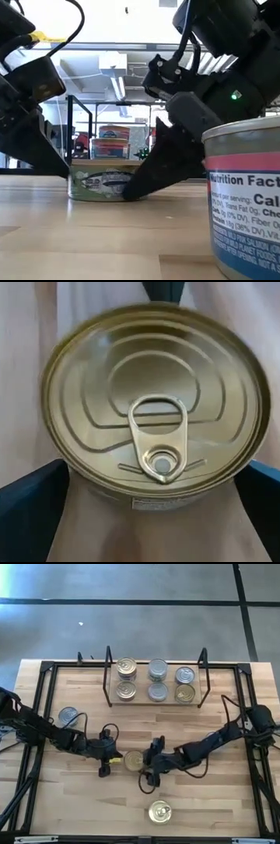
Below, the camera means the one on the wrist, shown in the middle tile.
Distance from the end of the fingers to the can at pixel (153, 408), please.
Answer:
That's about 3.1 centimetres.
